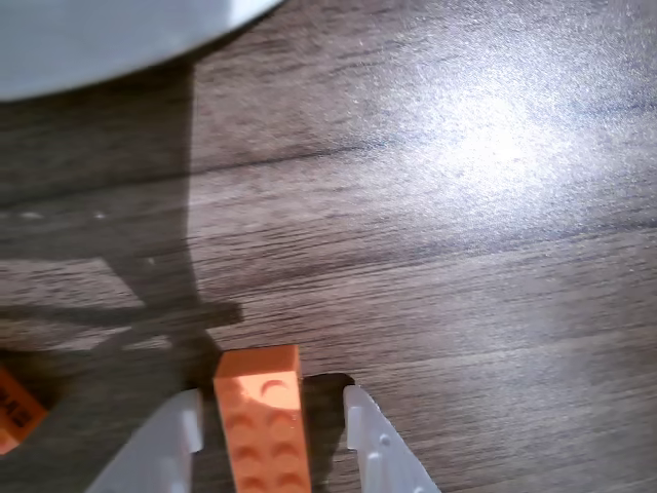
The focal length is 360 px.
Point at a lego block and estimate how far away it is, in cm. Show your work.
Location: (257, 380)
Opposite edges: (223, 425), (301, 418)
Size in the image = sqrt((301 - 223)**2 + (425 - 418)**2) = 78 px
Physical size ~ 1.8 cm
Depth = focal length * physical size / size in the image = 360 * 1.8 / 78 = 8.3 cm
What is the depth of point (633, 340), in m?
0.090
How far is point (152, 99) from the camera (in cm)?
7.4
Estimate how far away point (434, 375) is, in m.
0.092
